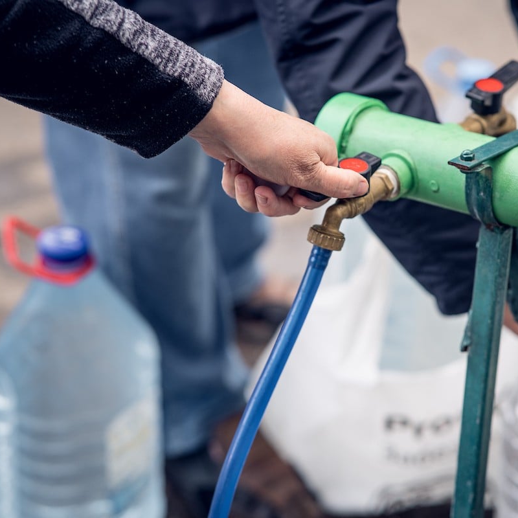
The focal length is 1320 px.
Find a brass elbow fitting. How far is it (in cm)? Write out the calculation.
Location: (352, 210)
Edges: (313, 244), (394, 174)
Size in pixels = √((394 - 313)² + (244 - 174)²) = 107 px
Actual size ≈ 8.2 cm
Depth = focal length · actual size / size in pixels = 1320 · 8.2 / 107 = 101.2 cm
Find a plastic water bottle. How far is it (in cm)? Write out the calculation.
Location: (454, 80)
Edges: (452, 122), (456, 49)
Size in pixels = √((456 - 452)² + (122 - 49)²) = 73 px
Actual size ≈ 9.2 cm
Depth = focal length · actual size / size in pixels = 1320 · 9.2 / 73 = 166.4 cm
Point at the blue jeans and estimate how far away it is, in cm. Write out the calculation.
Location: (175, 243)
Edges: (194, 448), (197, 47)
Size in pixels = √((197 - 194)² + (448 - 47)²) = 401 px
Actual size ≈ 48.1 cm
Depth = focal length · actual size / size in pixels = 1320 · 48.1 / 401 = 158.3 cm
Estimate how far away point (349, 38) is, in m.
1.145
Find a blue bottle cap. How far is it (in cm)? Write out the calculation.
Location: (63, 247)
Edges: (35, 245), (88, 248)
Size in pixels = √((88 - 35)² + (248 - 245)²) = 53 px
Actual size ≈ 5.6 cm
Depth = focal length · actual size / size in pixels = 1320 · 5.6 / 53 = 139.5 cm
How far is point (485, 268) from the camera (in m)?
1.036
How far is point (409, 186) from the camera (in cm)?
105.2
